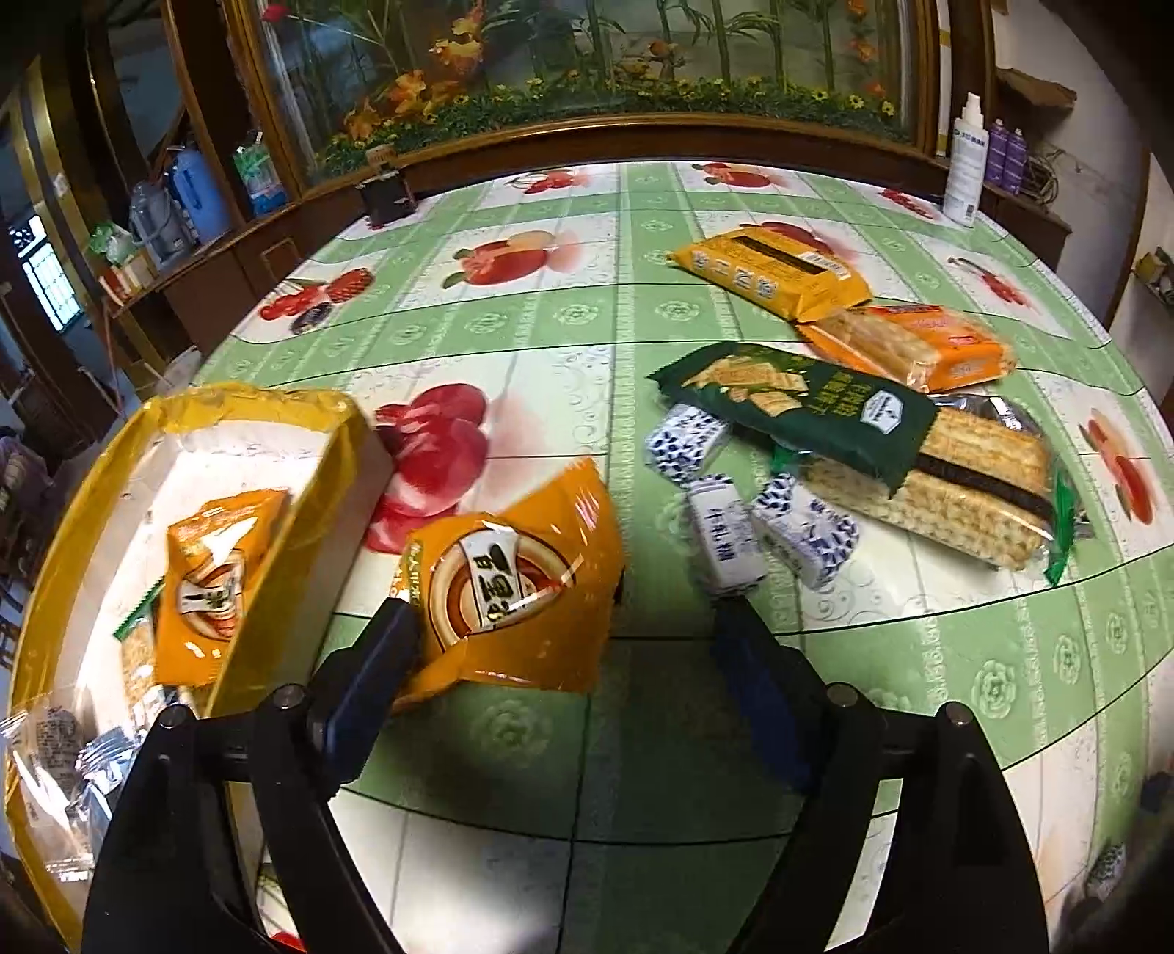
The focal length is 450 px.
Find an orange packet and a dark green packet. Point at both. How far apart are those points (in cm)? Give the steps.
Orange packet: at (511, 594), depth ≈ 10.6 cm
Dark green packet: at (866, 422), depth ≈ 10.8 cm
Gap across the image ≈ 10.8 cm
Depth gap = 10.8 − 10.6 = 0.2 cm
Distance = √(gap across the image² + depth gap²) = √(10.8² + 0.2²) = 10.8 cm
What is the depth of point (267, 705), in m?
0.065
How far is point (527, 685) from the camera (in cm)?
10.1
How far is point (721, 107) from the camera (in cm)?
77.0
